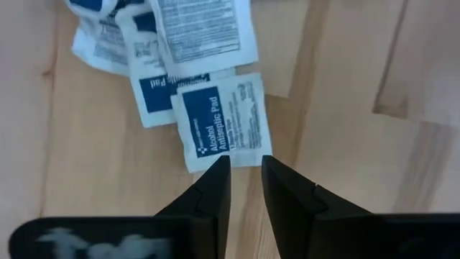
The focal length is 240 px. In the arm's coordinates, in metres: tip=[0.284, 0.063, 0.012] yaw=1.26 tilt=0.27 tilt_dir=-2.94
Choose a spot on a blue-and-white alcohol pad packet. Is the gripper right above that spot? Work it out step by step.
Blue-and-white alcohol pad packet: pixel (219, 122)
Where the gripper would land: (253, 158)
Gap right in the picture ~ -0.018 m
Gap up in the picture ~ 0.019 m
Picture right, in the arm's axes = (cos(yaw), sin(yaw)) = (cos(1.26), sin(1.26)) = (0.306, 0.952)
Picture up, in the arm's axes = (-sin(yaw), cos(yaw)) = (-0.952, 0.306)
Move = gap right * picture right + gap up * picture up = -0.018 * (0.306, 0.952) + 0.019 * (-0.952, 0.306) = (-0.024, -0.011) m
Target = tip + move = (0.284, 0.063) + (-0.024, -0.011) = (0.260, 0.052) m
Length of the move = sqrt((-0.024)**2 + (-0.011)**2) = 0.026 m
Lined up (within 0.02 m)? 0.026 >= 0.02, so no
